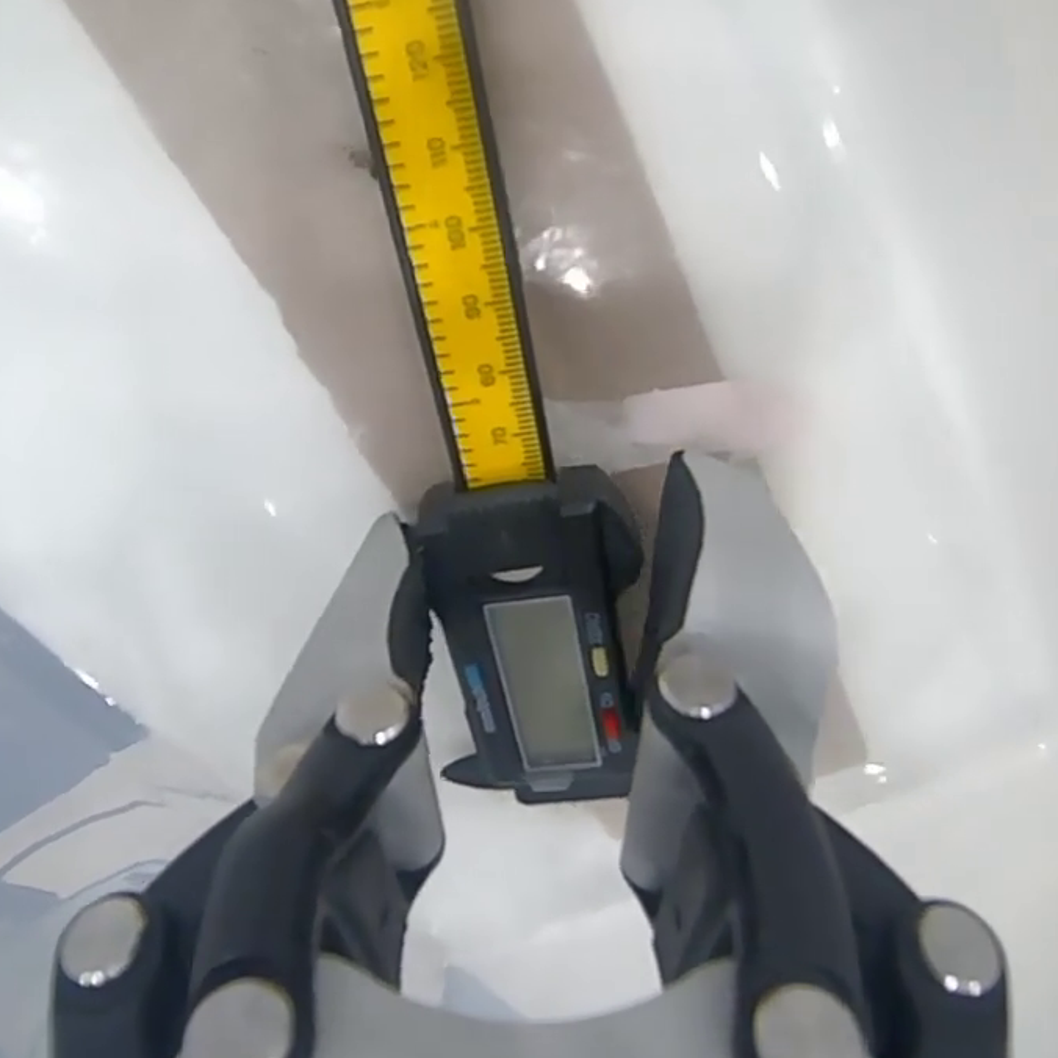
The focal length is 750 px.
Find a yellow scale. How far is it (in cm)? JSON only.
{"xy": [423, 100], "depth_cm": 9.2}
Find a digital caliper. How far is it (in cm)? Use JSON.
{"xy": [542, 681], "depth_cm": 12.8}
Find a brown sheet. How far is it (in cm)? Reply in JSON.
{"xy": [168, 55], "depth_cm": 9.6}
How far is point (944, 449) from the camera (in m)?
0.127
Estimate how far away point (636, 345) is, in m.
0.116
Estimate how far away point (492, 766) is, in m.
0.137
